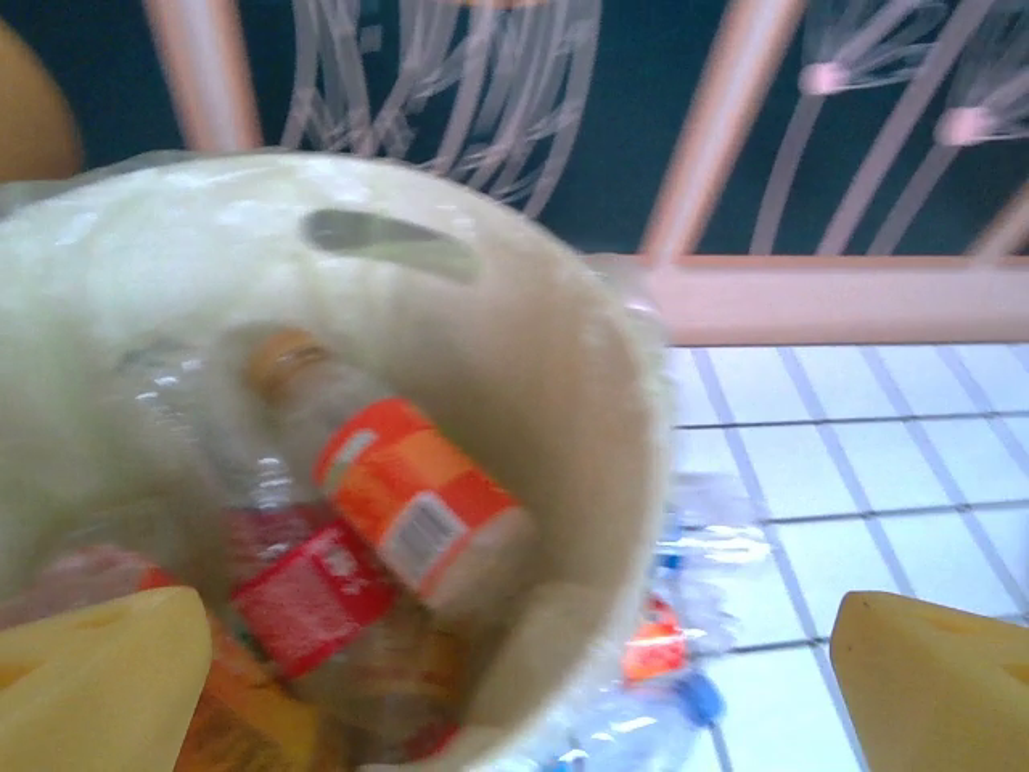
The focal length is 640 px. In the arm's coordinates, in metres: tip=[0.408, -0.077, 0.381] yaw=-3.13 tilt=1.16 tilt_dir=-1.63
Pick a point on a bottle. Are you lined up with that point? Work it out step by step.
Bottle: pixel (441, 523)
Spot straight below the gripper: (469, 737)
Gap right in the picture ≈ -0.009 m
Gap up in the picture ≈ 0.088 m
Picture right, in the arm's axes = (cos(yaw), sin(yaw)) = (cos(-3.13), sin(-3.13)) = (-1.000, -0.012)
Picture up, in the arm's axes = (-sin(yaw), cos(yaw)) = (0.012, -1.000)
Move = gap right * picture right + gap up * picture up = -0.009 * (-1.000, -0.012) + 0.088 * (0.012, -1.000) = (0.010, -0.088) m
Target = tip + move = (0.408, -0.077) + (0.010, -0.088) = (0.418, -0.165) m
Length of the move = sqrt(0.010^2 + (-0.088)^2) = 0.089 m
Lined up (within 0.02 m)? 0.089 >= 0.02, so no
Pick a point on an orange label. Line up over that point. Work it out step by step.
Orange label: pixel (412, 494)
Spot straight below the gripper: (469, 737)
Gap right in the picture ≈ -0.022 m
Gap up in the picture ≈ 0.100 m
Picture right, in the arm's axes = (cos(yaw), sin(yaw)) = (cos(-3.13), sin(-3.13)) = (-1.000, -0.012)
Picture up, in the arm's axes = (-sin(yaw), cos(yaw)) = (0.012, -1.000)
Move = gap right * picture right + gap up * picture up = -0.022 * (-1.000, -0.012) + 0.100 * (0.012, -1.000) = (0.023, -0.100) m
Target = tip + move = (0.408, -0.077) + (0.023, -0.100) = (0.431, -0.177) m
Length of the move = sqrt(0.023^2 + (-0.100)^2) = 0.103 m
Lined up before moving (within 0.02 m)? 0.103 >= 0.02, so no
